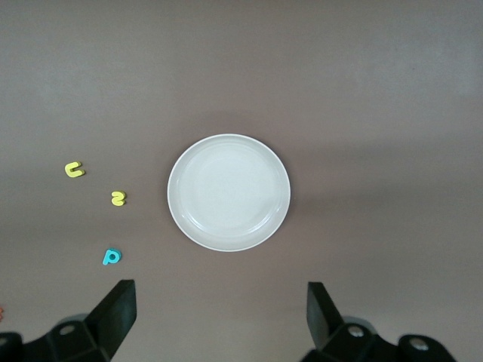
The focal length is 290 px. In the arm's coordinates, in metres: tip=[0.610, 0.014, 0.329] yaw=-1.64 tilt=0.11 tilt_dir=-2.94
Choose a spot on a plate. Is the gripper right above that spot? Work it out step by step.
Plate: at (229, 184)
Spot straight below the gripper: (228, 175)
Error right in the image ≈ -0.001 m
Error up in the image ≈ -0.015 m
Image right, in the arm's axes = (cos(yaw), sin(yaw)) = (cos(-1.64), sin(-1.64)) = (-0.069, -0.998)
Image up, in the arm's axes = (-sin(yaw), cos(yaw)) = (0.998, -0.069)
Move = error right · image right + error up · image up = -0.001 · (-0.069, -0.998) + (-0.015) · (0.998, -0.069) = (-0.015, 0.002) m
Target = tip + move = (0.610, 0.014) + (-0.015, 0.002) = (0.595, 0.016) m
Length of the move = √((-0.015)² + 0.002²) = 0.015 m
Lined up (within 0.02 m)? 0.015 < 0.02, so yes
